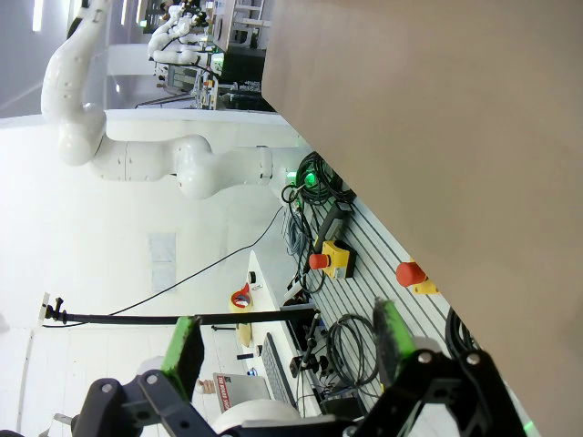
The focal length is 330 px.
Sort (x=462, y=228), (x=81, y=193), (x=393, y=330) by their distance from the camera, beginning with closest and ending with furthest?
1. (x=393, y=330)
2. (x=462, y=228)
3. (x=81, y=193)

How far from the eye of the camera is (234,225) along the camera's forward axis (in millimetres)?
1371

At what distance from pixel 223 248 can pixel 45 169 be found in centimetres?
83.5

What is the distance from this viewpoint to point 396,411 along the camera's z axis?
0.076 m

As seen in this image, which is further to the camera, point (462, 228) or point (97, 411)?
point (462, 228)

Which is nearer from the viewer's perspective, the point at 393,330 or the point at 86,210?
the point at 393,330

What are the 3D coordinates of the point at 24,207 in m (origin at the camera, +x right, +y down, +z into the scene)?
(-1.113, -0.091, 1.079)

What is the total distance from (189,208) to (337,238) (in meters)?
0.677

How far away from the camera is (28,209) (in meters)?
1.090

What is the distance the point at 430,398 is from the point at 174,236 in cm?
134.7

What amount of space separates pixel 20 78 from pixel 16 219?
2533 millimetres

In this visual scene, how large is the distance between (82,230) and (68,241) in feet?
0.325

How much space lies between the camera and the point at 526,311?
0.263m

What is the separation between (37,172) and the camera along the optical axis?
102.4 centimetres

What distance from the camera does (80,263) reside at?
1.294 metres

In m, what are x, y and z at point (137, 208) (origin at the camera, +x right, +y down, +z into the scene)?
(-0.597, -0.082, 1.219)

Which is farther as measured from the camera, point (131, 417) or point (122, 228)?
point (122, 228)

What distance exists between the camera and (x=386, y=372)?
0.351ft

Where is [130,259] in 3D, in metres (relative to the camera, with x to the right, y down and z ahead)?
(-0.692, 0.134, 1.345)

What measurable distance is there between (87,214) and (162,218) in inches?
12.65

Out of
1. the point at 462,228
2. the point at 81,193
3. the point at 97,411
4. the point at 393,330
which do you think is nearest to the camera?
the point at 97,411

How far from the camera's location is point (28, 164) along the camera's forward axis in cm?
99.5

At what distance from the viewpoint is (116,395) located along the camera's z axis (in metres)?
0.084
